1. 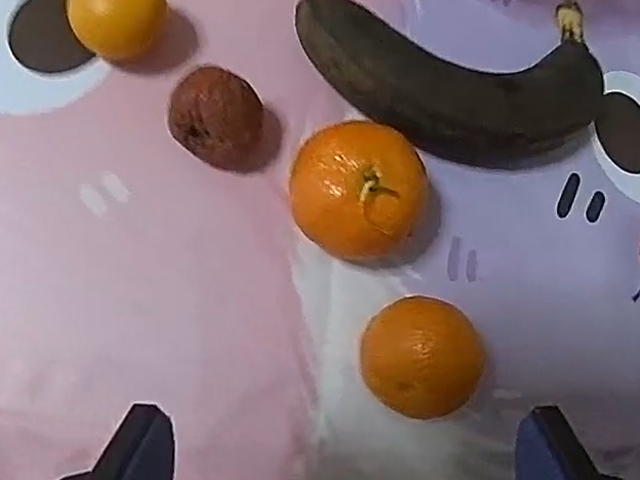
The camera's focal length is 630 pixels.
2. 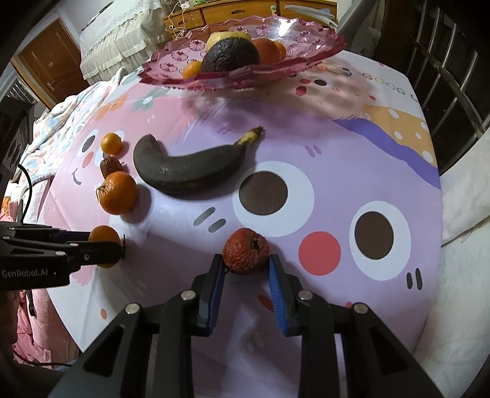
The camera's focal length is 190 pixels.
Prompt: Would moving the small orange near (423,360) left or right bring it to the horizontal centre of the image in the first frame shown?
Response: left

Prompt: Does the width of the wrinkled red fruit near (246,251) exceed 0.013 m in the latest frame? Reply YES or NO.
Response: YES

